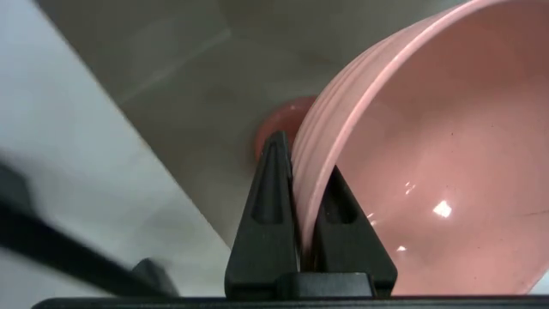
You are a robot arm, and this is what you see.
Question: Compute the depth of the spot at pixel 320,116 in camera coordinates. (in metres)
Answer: Around 0.097 m.

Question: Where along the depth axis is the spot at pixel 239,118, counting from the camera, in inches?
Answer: I'd estimate 20.4 in.

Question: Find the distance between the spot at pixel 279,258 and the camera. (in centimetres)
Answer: It's roughly 7.3 cm from the lens.

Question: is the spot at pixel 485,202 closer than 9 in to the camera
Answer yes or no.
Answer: yes

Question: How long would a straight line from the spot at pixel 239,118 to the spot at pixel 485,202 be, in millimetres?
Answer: About 420 mm.

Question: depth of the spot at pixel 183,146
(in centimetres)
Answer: It's roughly 49.2 cm from the lens.

